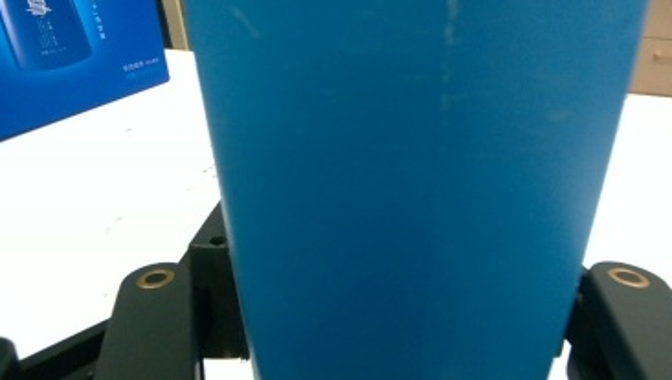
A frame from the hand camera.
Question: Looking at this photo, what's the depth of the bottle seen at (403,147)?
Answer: The bottle seen at (403,147) sits about 4.3 centimetres away.

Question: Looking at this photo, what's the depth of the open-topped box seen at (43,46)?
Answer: The open-topped box seen at (43,46) sits about 33.6 centimetres away.

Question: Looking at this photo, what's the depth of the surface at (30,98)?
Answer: The surface at (30,98) sits about 33.7 centimetres away.

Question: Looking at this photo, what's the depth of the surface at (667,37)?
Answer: The surface at (667,37) sits about 125.6 centimetres away.

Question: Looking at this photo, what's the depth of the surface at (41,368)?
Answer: The surface at (41,368) sits about 6.0 centimetres away.

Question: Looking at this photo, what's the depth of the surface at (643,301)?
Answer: The surface at (643,301) sits about 6.5 centimetres away.

